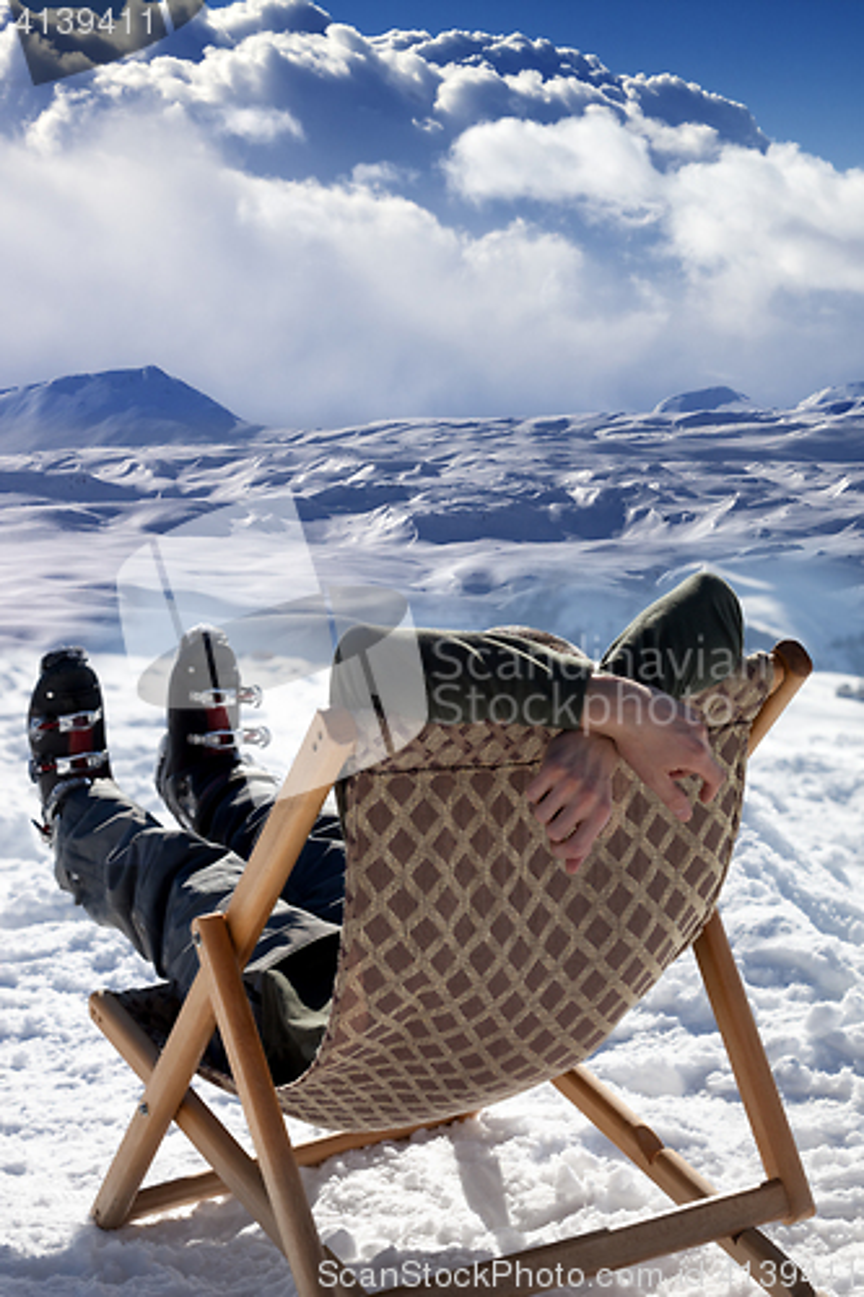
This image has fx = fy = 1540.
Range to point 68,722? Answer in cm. I'd say 255.1 cm.
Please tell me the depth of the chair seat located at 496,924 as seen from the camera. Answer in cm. Estimated at 167.3 cm.
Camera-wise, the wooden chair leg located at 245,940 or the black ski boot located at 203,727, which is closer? It's the wooden chair leg.
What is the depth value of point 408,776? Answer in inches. 62.7 in or so.
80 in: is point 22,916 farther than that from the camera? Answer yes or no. Yes
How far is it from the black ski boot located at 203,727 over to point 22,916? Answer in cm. Somewhere around 86.8 cm.
